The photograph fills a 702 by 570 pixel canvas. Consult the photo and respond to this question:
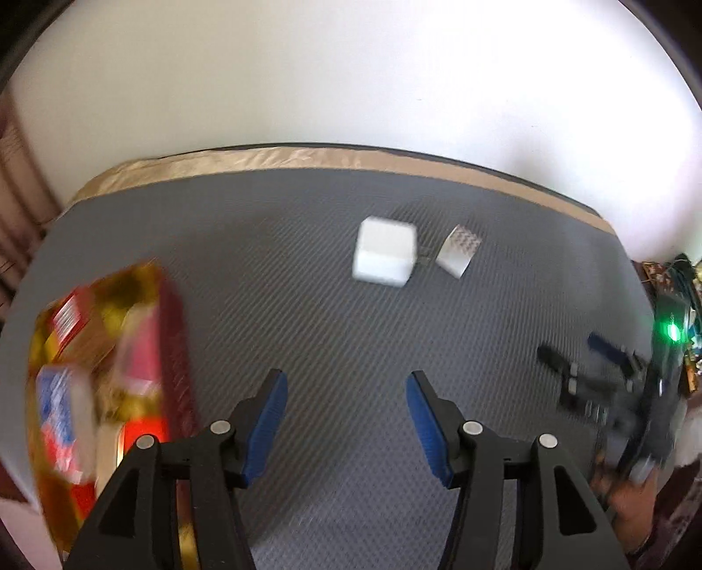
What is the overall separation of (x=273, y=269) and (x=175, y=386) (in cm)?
14.2

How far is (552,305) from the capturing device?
0.876ft

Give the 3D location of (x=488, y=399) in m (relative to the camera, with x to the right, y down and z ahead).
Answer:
(0.126, 0.087, 0.206)

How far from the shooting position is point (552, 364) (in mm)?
217

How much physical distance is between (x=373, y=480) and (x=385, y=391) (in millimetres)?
72

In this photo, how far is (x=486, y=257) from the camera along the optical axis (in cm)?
29.2

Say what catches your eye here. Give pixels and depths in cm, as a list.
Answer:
- worktop (307, 307): 23.6 cm

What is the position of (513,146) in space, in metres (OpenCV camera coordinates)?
(0.303, -0.285, 0.365)

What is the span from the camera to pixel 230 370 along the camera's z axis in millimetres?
203

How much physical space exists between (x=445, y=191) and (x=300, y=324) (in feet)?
0.922

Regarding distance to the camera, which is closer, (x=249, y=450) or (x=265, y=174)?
(x=249, y=450)

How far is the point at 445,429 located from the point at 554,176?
23.61 inches

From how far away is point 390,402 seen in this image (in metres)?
0.199

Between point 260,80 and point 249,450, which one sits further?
point 260,80

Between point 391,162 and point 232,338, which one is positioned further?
point 391,162

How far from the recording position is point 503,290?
270mm

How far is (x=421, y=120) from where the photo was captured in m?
0.348

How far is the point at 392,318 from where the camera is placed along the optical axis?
237 millimetres
